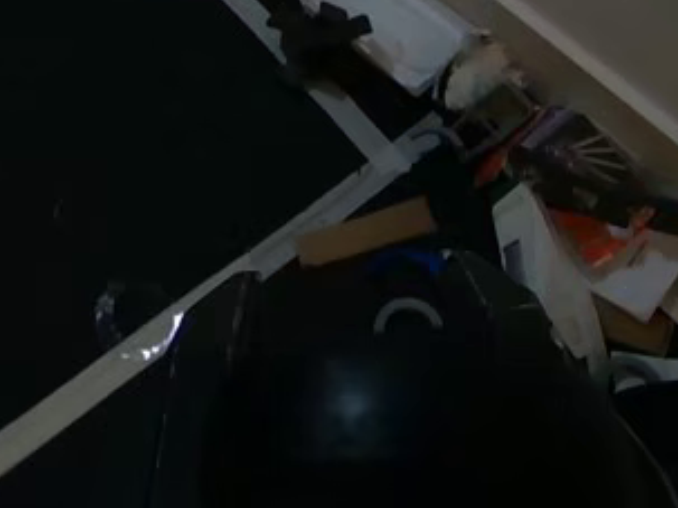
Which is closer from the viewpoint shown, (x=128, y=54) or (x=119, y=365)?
(x=119, y=365)

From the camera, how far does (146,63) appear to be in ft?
3.161

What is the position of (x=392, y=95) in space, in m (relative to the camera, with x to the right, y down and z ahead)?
(0.054, -0.164, 0.937)

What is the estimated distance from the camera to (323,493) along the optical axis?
8.4 centimetres

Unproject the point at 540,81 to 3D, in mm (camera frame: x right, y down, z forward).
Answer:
(196, -170, 902)

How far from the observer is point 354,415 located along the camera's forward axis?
8.9 centimetres

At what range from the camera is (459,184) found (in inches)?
35.26

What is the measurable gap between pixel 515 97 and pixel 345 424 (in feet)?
2.756

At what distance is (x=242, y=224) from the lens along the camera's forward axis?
2.910ft

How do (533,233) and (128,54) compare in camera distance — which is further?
(128,54)

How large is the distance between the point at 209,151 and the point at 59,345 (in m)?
0.242

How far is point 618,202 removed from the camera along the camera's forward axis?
84.0 centimetres

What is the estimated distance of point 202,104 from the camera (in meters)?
0.944

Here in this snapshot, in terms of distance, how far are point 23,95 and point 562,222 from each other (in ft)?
1.866

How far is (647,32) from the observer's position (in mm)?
770

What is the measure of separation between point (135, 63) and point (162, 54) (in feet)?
0.102

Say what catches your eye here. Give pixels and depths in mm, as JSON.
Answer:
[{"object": "litter", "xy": [562, 260], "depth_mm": 818}]
